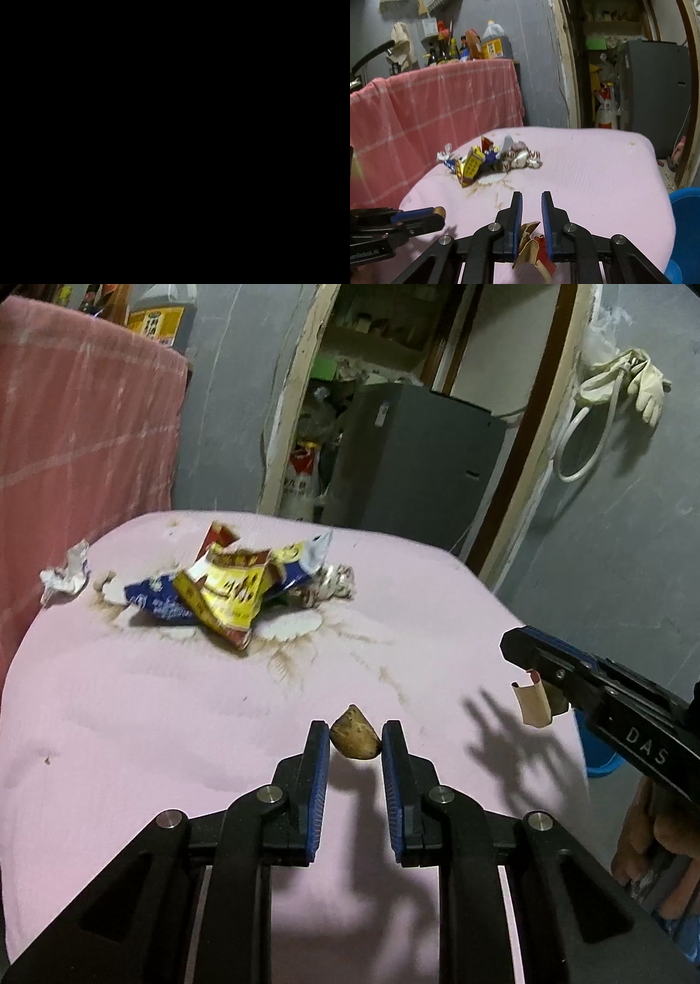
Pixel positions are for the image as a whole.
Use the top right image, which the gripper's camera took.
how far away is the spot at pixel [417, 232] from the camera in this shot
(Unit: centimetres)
roughly 10.8 centimetres
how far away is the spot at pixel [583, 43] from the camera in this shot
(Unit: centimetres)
roughly 131.1 centimetres
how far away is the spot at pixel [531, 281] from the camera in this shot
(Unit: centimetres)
roughly 9.9 centimetres
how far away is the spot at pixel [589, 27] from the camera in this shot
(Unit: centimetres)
roughly 142.0 centimetres
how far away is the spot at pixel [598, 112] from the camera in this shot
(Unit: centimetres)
roughly 151.1 centimetres
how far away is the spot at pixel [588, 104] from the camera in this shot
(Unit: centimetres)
roughly 147.5 centimetres
